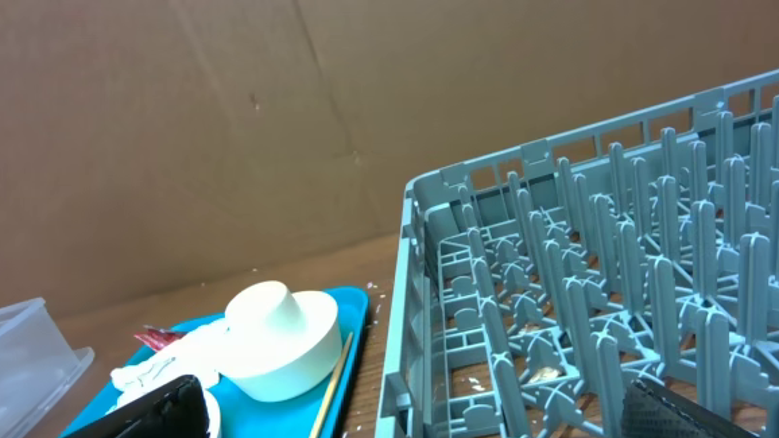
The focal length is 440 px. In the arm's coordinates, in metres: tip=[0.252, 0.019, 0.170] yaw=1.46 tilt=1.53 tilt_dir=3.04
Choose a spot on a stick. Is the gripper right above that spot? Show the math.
Stick: at (328, 391)
Where the gripper would land: below the image
Offset right in the image ~ -0.131 m
Offset up in the image ~ 0.204 m
Image right, in the arm's axes = (cos(yaw), sin(yaw)) = (cos(1.46), sin(1.46)) = (0.111, 0.994)
Image up, in the arm's axes = (-sin(yaw), cos(yaw)) = (-0.994, 0.111)
Move = offset right * image right + offset up * image up = -0.131 * (0.111, 0.994) + 0.204 * (-0.994, 0.111) = (-0.217, -0.108) m
Target = tip + move = (0.252, 0.019) + (-0.217, -0.108) = (0.035, -0.089) m
Distance to move = sqrt((-0.217)**2 + (-0.108)**2) = 0.242 m
Lined up (within 0.02 m)? 0.242 >= 0.02, so no
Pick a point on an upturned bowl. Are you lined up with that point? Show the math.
Upturned bowl: at (283, 342)
Where the gripper would land: below the image
Offset right in the image ~ -0.158 m
Offset up in the image ~ 0.223 m
Image right, in the arm's axes = (cos(yaw), sin(yaw)) = (cos(1.46), sin(1.46)) = (0.111, 0.994)
Image up, in the arm's axes = (-sin(yaw), cos(yaw)) = (-0.994, 0.111)
Move = offset right * image right + offset up * image up = -0.158 * (0.111, 0.994) + 0.223 * (-0.994, 0.111) = (-0.239, -0.132) m
Target = tip + move = (0.252, 0.019) + (-0.239, -0.132) = (0.013, -0.113) m
Distance to move = sqrt((-0.239)**2 + (-0.132)**2) = 0.273 m
Lined up (within 0.02 m)? 0.273 >= 0.02, so no
